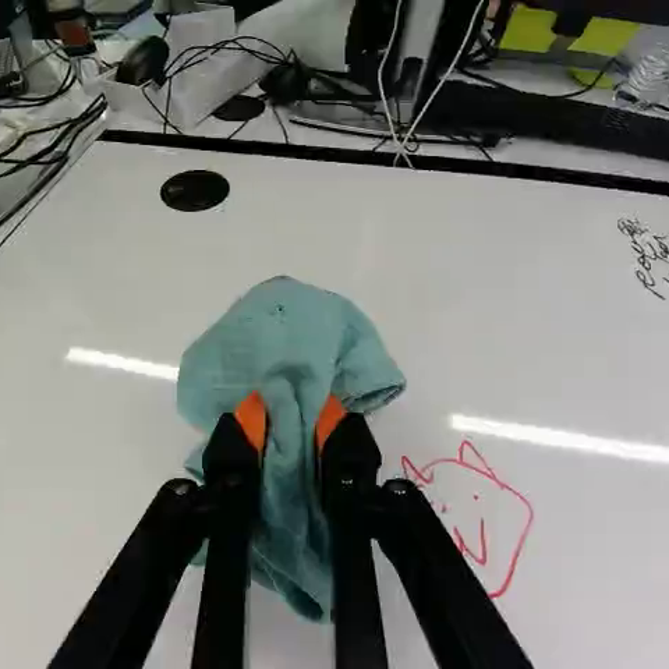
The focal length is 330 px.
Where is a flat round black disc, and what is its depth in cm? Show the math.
Pixel: (197, 190)
Endpoints: (159, 191), (229, 191)
Size in the image = 229 - 159 = 70 px
True size: about 9.0 cm
Distance from the camera = focal length * true size / size in the image = 330 * 9.0 / 70 = 42.4 cm
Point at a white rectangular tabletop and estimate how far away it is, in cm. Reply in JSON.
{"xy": [39, 460], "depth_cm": 24.7}
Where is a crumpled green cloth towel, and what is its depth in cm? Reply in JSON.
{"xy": [283, 328], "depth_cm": 15.1}
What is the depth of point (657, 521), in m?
0.23
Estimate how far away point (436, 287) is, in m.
0.34
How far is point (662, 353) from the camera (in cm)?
30.2
